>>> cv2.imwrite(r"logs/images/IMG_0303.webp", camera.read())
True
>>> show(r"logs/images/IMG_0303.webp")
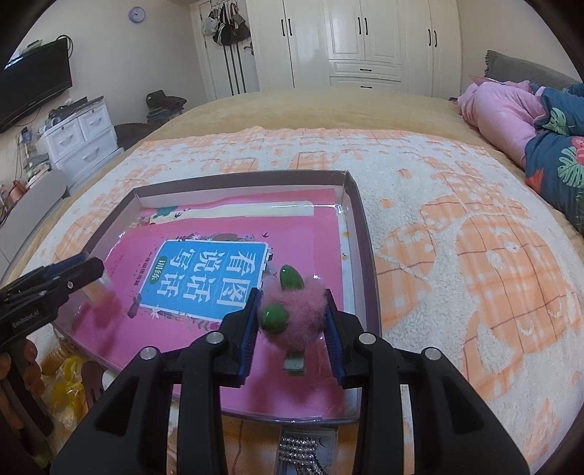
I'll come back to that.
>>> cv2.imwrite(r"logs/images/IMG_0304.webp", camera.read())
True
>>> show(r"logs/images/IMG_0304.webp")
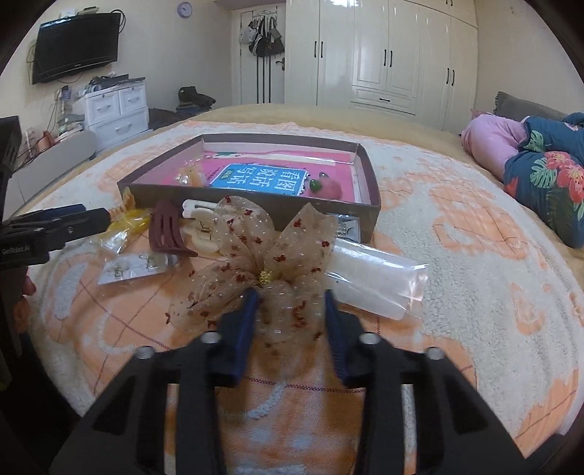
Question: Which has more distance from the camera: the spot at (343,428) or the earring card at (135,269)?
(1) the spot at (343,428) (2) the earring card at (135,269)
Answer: 2

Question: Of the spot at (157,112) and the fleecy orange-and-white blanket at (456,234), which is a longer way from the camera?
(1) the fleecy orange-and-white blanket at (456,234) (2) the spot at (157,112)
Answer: 2

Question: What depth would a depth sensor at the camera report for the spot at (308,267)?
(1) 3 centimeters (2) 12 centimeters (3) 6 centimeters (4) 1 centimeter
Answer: 2

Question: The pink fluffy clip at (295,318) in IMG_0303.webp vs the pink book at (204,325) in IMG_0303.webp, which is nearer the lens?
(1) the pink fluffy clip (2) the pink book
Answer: 1

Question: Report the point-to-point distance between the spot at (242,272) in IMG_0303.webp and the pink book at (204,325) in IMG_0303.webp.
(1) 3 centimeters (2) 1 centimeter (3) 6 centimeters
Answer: 3

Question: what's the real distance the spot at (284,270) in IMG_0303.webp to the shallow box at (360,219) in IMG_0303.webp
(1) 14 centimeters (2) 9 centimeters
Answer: 2

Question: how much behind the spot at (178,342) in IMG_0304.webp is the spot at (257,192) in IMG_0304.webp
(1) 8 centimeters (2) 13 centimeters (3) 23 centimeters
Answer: 1

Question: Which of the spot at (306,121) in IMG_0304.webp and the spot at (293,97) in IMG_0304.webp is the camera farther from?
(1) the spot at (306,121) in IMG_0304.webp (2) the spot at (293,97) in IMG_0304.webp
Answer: 2

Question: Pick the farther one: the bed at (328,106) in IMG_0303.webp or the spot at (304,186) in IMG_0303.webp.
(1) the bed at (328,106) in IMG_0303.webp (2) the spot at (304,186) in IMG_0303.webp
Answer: 1

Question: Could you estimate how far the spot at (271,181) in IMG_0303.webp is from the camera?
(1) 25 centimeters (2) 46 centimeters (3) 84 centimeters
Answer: 1

